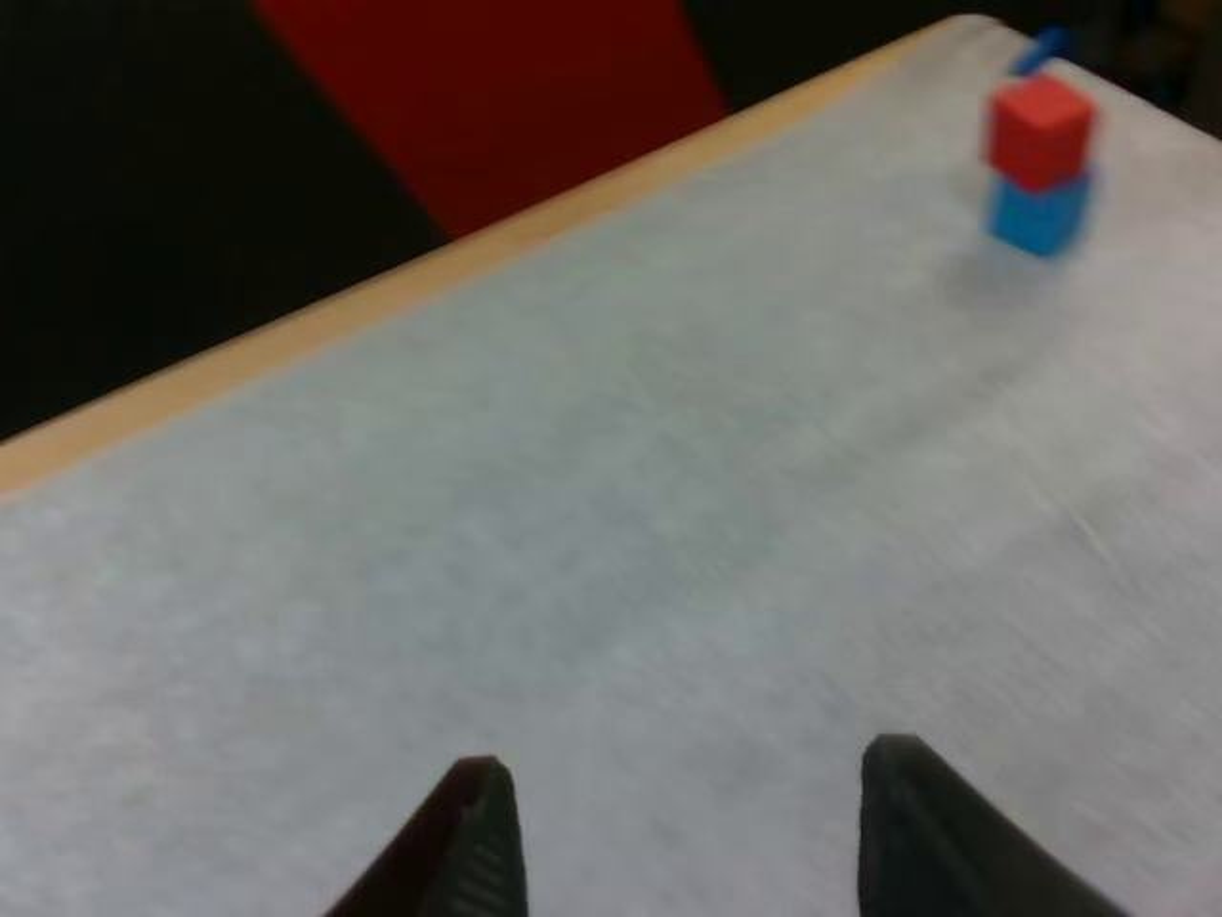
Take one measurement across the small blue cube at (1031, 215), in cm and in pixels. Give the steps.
Physical span: about 4.7 cm
Endpoints: (989, 218), (1082, 212)
Apparent span = sqrt((1082 - 989)^2 + (218 - 212)^2) = 93 px
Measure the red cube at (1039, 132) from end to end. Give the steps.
Physical span: about 5.9 cm
Endpoints: (1034, 190), (1046, 75)
Apparent span = sqrt((1046 - 1034)^2 + (190 - 75)^2) = 116 px
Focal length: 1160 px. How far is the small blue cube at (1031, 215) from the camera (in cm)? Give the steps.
Distance from the camera = focal length * physical span / apparent span = 1160 * 4.7 / 93 = 58.6 cm
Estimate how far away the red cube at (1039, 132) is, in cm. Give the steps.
Distance from the camera = focal length * physical span / apparent span = 1160 * 5.9 / 116 = 59.0 cm
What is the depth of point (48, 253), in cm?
84.1
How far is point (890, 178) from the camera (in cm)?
68.5
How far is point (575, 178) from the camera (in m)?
1.093
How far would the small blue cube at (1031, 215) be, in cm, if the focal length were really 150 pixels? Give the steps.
Distance from the camera = focal length * physical span / apparent span = 150 * 4.7 / 93 = 7.6 cm
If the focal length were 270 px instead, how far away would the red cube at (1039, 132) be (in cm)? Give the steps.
Distance from the camera = focal length * physical span / apparent span = 270 * 5.9 / 116 = 13.7 cm
